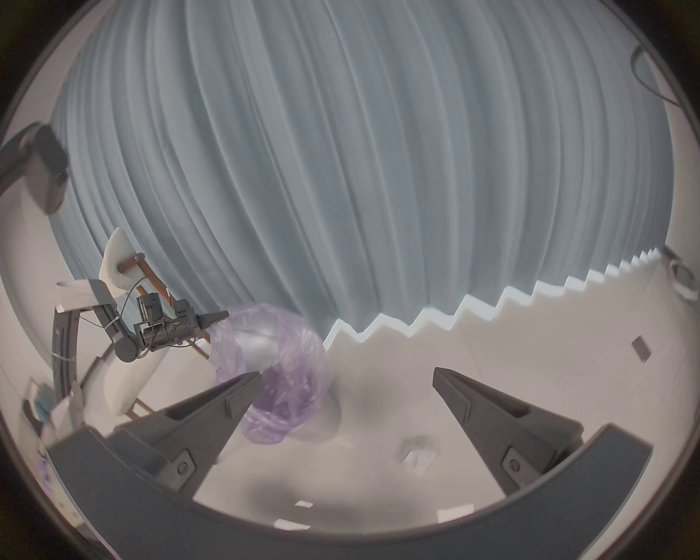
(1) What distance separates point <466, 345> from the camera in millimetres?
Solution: around 597 mm
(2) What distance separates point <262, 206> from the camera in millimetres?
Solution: around 532 mm
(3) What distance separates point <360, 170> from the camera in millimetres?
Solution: around 465 mm
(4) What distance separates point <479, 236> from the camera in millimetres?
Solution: around 530 mm
